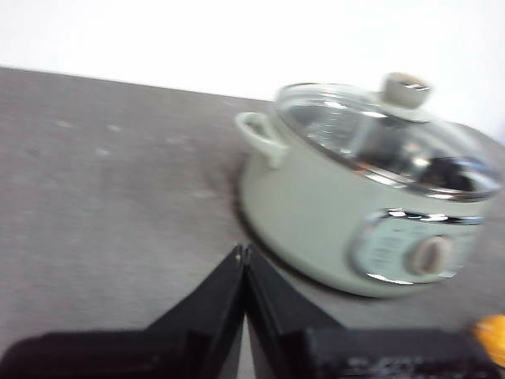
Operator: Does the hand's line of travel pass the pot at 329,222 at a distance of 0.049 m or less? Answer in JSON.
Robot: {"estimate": false}
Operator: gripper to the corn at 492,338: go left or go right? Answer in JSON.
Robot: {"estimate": "right"}
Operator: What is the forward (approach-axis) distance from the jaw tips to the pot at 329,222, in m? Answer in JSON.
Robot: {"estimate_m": 0.184}
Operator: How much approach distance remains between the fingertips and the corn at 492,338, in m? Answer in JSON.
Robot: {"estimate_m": 0.161}
